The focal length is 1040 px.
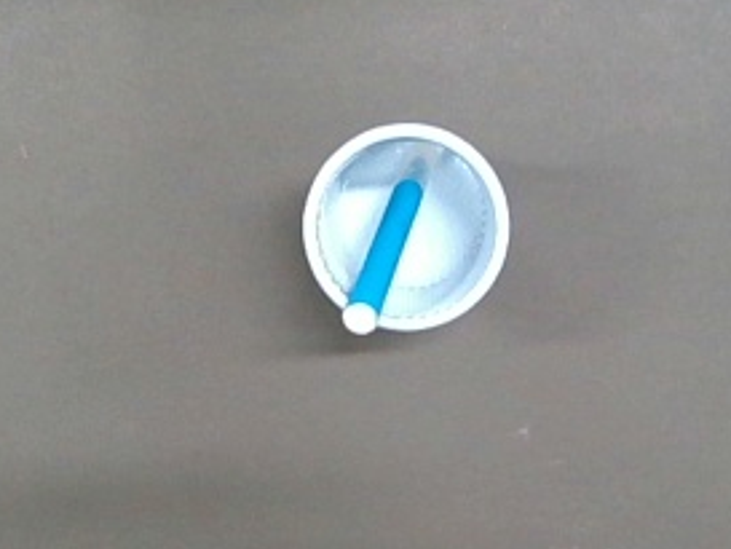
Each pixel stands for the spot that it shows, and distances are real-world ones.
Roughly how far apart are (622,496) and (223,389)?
23.1 cm

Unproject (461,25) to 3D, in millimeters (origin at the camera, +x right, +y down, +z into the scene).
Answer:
(49, -126, 549)

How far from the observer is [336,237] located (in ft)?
1.777

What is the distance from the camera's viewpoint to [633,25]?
545 millimetres

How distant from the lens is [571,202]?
21.85 inches

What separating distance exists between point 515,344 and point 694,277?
0.101 m

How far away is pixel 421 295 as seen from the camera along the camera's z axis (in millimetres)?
529

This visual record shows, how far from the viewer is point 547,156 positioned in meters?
0.553

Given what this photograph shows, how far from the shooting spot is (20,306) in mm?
573

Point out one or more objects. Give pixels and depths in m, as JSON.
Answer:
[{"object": "marker", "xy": [386, 258], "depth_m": 0.475}]

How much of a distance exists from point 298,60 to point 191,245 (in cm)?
11.2

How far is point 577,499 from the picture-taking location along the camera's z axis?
0.572 m

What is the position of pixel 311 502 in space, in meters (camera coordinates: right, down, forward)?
(-0.030, 0.129, 0.578)

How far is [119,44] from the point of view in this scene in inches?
21.92

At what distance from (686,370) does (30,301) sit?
0.362 meters

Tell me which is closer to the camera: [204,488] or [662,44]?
[662,44]
